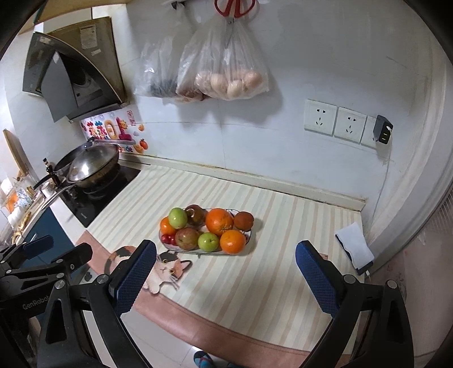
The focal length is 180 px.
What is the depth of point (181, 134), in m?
0.651
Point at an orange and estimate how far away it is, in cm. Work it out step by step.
Pixel: (233, 239)
Opposite edges: (219, 241), (245, 241)
Apparent size = 245 - 219 = 26 px
True size ~ 6.4 cm
Distance = focal length * true size / apparent size = 180 * 6.4 / 26 = 44.3 cm
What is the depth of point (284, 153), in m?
0.526
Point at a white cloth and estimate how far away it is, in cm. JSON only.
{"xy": [351, 237], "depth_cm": 42.4}
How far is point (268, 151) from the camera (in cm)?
54.6
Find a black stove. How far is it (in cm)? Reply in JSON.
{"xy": [85, 202], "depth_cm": 67.6}
